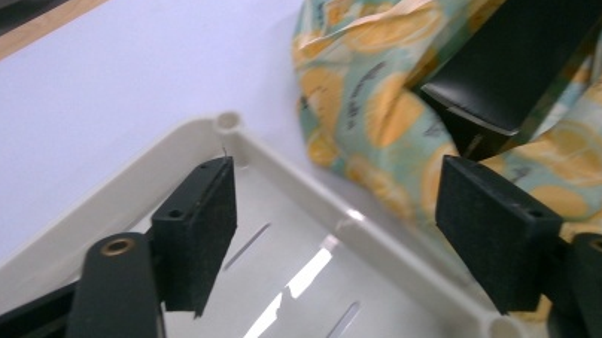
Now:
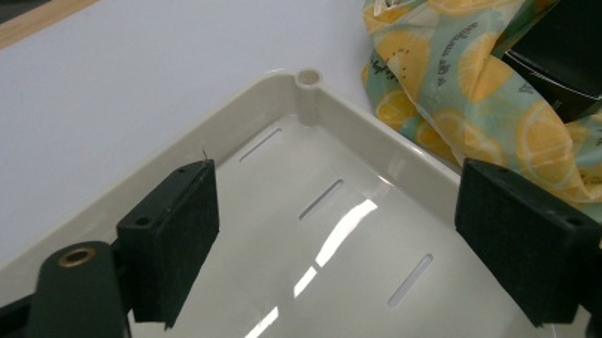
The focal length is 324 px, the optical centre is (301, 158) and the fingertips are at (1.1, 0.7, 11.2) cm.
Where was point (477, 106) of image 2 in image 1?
[386, 151]
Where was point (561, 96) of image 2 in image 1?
[479, 130]
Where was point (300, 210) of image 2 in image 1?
[226, 260]
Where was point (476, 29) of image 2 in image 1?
[383, 68]
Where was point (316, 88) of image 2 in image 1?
[235, 133]
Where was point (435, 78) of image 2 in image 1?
[345, 121]
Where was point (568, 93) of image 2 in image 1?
[484, 128]
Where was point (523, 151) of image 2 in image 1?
[428, 201]
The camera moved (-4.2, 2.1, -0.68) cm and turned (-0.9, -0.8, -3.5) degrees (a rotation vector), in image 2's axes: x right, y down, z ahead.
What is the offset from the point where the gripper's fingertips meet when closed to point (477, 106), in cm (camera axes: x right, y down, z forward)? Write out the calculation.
In image 1: (386, 151)
Lens distortion: small
Corrected for the turn = (386, 151) rotated by (0.9, 0.8, 3.5) degrees = (391, 151)
Parallax in x = 391 − 477 = -86 px
Pixels from centre = 391 − 301 = 90 px
Depth = (focal length × move right − pixels from centre × move ahead) / parallax = (324 × (-4.2) − 90 × (-0.68)) / (-86) = (-1360.8 − (-61.2)) / (-86) = -1299.6 / (-86) = 15.1 cm
Right of the camera = (x − centre x) × depth / focal length = (477 − 301) × 15.1 / 324 = 8.2 cm
Down from the camera = (y − centre y) × depth / focal length = (106 − 158) × 15.1 / 324 = -2.4 cm
From the fingertips = (right, down, depth) − fingertips = (8.2, -2.4, 15.1) − (1.1, 0.7, 11.2) = (7.1, -3.1, 3.9) cm
Between the fingers? no
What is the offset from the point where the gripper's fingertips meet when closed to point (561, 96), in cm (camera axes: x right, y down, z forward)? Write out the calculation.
In image 1: (479, 130)
Lens distortion: small
Corrected for the turn = (479, 130) rotated by (0.9, 0.8, 3.5) degrees = (487, 136)
Parallax in x = 487 − 561 = -74 px
Pixels from centre = 487 − 301 = 186 px
Depth = (focal length × move right − pixels from centre × move ahead) / parallax = (324 × (-4.2) − 186 × (-0.68)) / (-74) = (-1360.8 − (-126.48)) / (-74) = -1234.32 / (-74) = 16.7 cm
Right of the camera ≈ 13.6 cm
Down from the camera ≈ -3.3 cm
From the fingertips = (right, down, depth) − fingertips = (13.6, -3.3, 16.7) − (1.1, 0.7, 11.2) = (12.5, -4.0, 5.5) cm
Between the fingers? no
